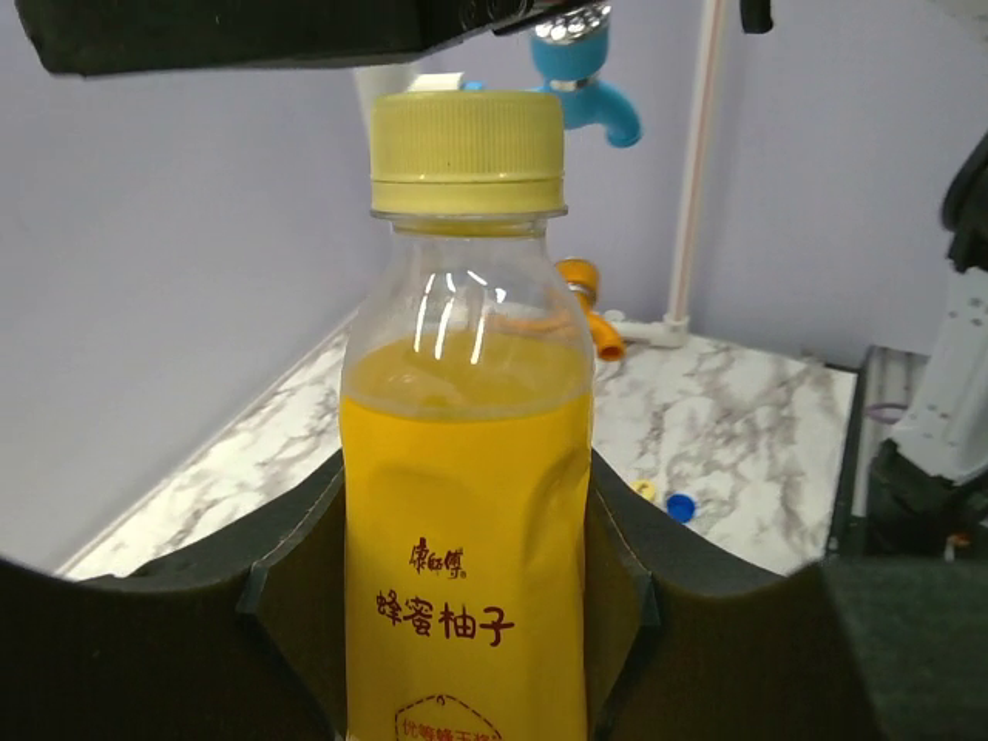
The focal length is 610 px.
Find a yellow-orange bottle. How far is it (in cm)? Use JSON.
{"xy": [465, 416], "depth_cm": 9.1}
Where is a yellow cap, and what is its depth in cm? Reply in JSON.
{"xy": [454, 153], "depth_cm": 8.6}
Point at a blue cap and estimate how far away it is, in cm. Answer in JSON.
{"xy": [681, 505], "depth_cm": 64.6}
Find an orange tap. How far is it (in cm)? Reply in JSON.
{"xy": [581, 274], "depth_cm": 43.9}
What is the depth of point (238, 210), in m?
0.75
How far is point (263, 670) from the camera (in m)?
0.07
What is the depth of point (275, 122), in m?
0.76
